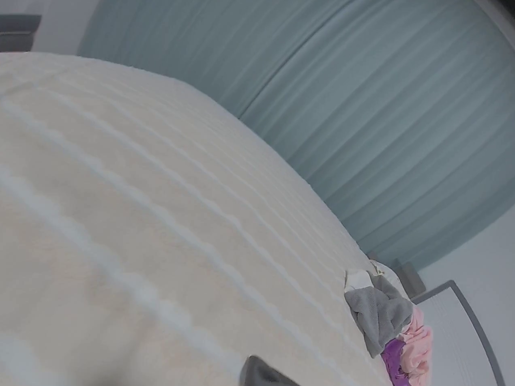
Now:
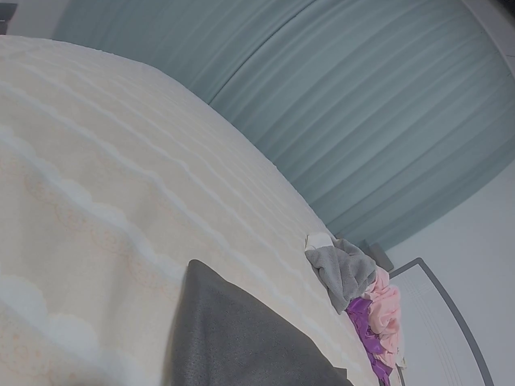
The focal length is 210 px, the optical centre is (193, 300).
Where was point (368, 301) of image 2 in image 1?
[402, 342]
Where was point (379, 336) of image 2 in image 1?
[409, 375]
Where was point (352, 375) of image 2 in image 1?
out of view
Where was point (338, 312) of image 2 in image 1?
[372, 357]
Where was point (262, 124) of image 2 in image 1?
[296, 139]
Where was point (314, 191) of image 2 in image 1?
[347, 208]
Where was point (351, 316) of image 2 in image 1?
[384, 356]
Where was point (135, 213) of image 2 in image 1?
[201, 305]
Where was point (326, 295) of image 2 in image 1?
[362, 341]
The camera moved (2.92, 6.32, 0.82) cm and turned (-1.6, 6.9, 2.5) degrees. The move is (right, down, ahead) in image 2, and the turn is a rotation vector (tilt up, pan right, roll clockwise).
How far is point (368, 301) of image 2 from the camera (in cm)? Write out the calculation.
Match in image 1: (402, 342)
Lens distortion: too large to triangulate
Estimated depth ≈ 39.6 cm
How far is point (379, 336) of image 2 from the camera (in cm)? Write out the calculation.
Match in image 1: (409, 375)
Lens distortion: too large to triangulate
Estimated depth ≈ 42.2 cm
